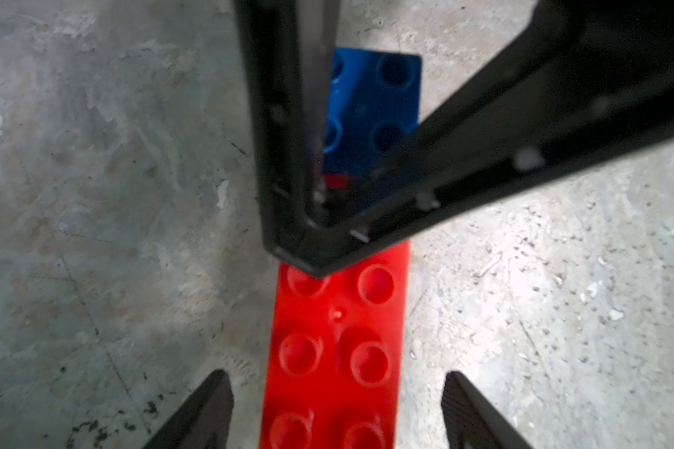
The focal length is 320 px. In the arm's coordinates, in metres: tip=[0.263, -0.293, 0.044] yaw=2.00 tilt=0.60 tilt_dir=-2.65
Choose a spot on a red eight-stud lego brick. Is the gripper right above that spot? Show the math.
Red eight-stud lego brick: pixel (332, 401)
Going straight down, the gripper lands at: (336, 380)
Offset right in the picture ≈ 0.000 m
Offset up in the picture ≈ 0.001 m
Picture right, in the arm's axes = (cos(yaw), sin(yaw)) = (cos(2.00), sin(2.00)) = (-0.416, 0.909)
Picture up, in the arm's axes = (-sin(yaw), cos(yaw)) = (-0.909, -0.416)
Move = offset right × picture right + offset up × picture up = 0.000 × (-0.416, 0.909) + 0.001 × (-0.909, -0.416) = (-0.001, 0.000) m
New position = tip + move = (0.263, -0.293) + (-0.001, 0.000) = (0.262, -0.293) m
Distance to move = √((-0.001)² + 0.000²) = 0.001 m
Lined up (within 0.02 m)? 0.001 < 0.02, so yes
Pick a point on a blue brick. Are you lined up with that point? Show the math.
Blue brick: pixel (374, 104)
Going straight down, the gripper lands at: (336, 380)
Offset right in the picture ≈ 0.010 m
Offset up in the picture ≈ 0.069 m
Picture right, in the arm's axes = (cos(yaw), sin(yaw)) = (cos(2.00), sin(2.00)) = (-0.416, 0.909)
Picture up, in the arm's axes = (-sin(yaw), cos(yaw)) = (-0.909, -0.416)
Move = offset right × picture right + offset up × picture up = 0.010 × (-0.416, 0.909) + 0.069 × (-0.909, -0.416) = (-0.067, -0.020) m
New position = tip + move = (0.263, -0.293) + (-0.067, -0.020) = (0.196, -0.313) m
Distance to move = √((-0.067)² + (-0.020)²) = 0.070 m
Lined up (within 0.02 m)? 0.070 ≥ 0.02, so no
